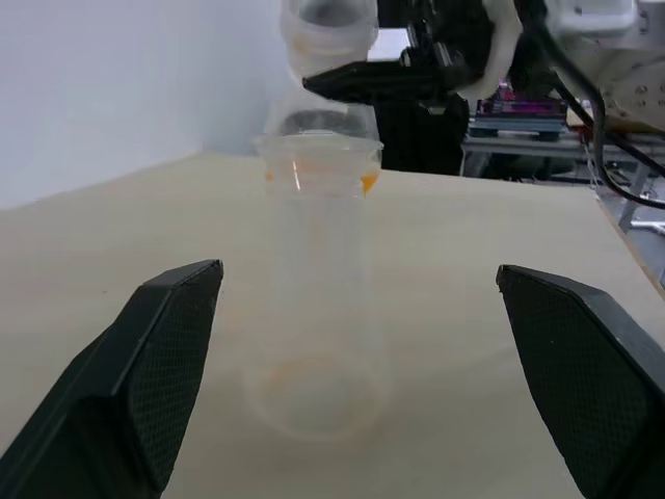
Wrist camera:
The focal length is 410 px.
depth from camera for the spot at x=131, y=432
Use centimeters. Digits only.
6.0

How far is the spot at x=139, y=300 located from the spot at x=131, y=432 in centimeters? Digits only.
2.2

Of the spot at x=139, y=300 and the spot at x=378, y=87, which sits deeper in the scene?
spot at x=378, y=87

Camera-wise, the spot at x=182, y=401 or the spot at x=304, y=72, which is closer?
spot at x=182, y=401

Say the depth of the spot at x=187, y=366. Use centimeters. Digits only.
7.8

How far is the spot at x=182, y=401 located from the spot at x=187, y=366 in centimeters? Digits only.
0.6

